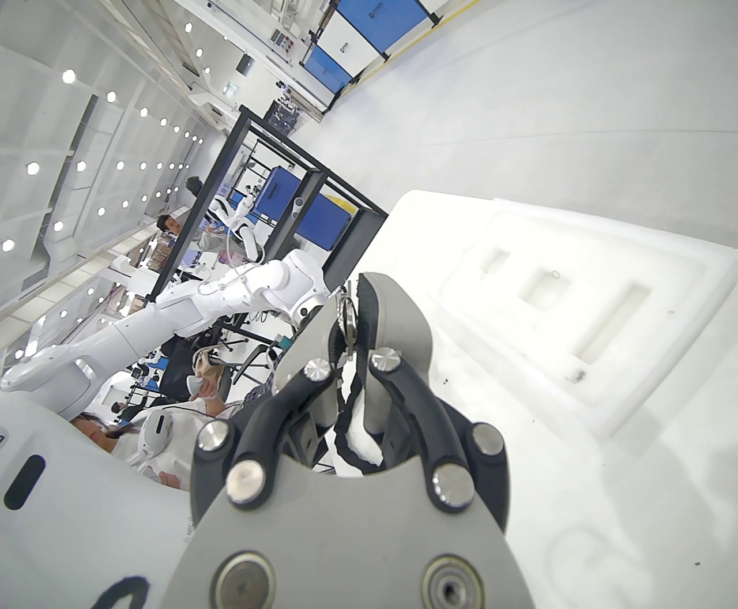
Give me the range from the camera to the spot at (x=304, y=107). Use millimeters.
The spot at (x=304, y=107) lies at roughly 5239 mm from the camera.

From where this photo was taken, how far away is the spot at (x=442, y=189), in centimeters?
The z-distance from the camera to the spot at (x=442, y=189) is 171.5 cm.

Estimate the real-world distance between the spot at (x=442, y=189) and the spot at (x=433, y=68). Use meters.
The spot at (x=442, y=189) and the spot at (x=433, y=68) are 1.788 m apart.

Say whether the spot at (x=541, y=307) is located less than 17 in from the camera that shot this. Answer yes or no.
yes

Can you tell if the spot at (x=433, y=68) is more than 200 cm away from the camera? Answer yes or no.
yes

